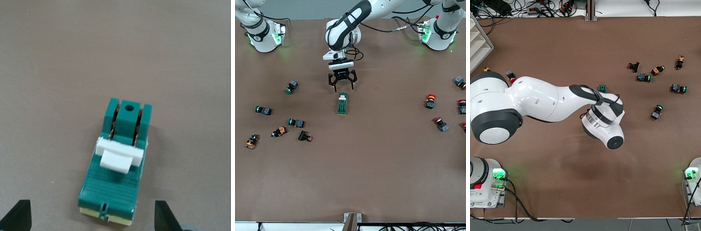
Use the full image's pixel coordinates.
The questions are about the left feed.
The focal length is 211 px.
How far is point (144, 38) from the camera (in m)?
0.394
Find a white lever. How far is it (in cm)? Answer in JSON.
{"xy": [118, 154], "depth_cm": 16.5}
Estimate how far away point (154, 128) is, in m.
0.246
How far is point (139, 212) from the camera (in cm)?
18.1
